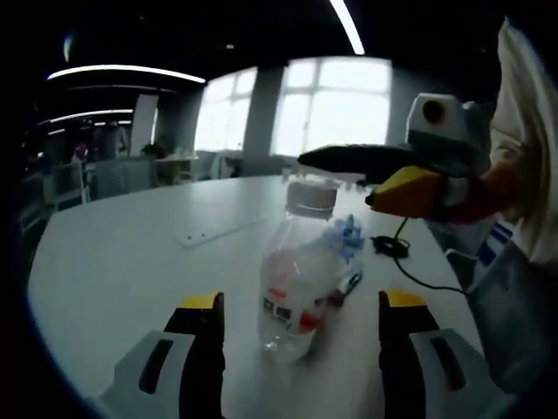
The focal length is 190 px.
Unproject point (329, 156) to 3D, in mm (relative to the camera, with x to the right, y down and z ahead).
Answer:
(31, -56, 169)

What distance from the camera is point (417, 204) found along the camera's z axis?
103mm

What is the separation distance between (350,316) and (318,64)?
3.213 m

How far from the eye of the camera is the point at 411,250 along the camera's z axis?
1.531ft

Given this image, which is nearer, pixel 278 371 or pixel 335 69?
pixel 278 371

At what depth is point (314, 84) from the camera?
7.631ft

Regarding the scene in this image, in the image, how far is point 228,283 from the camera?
25.9 centimetres

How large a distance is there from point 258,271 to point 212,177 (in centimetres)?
293.5

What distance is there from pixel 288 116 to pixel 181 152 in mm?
2094

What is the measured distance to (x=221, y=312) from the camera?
9.1cm

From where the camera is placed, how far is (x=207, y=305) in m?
0.084

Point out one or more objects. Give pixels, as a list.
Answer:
- clear plastic bottle (300, 284)

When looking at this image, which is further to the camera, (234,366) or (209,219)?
(209,219)

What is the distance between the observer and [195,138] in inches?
147.30

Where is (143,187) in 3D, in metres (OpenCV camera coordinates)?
(-0.955, -0.176, 0.852)

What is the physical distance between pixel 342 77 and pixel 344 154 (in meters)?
2.833

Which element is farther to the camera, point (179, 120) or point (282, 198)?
point (179, 120)

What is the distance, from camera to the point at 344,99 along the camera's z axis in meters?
2.191
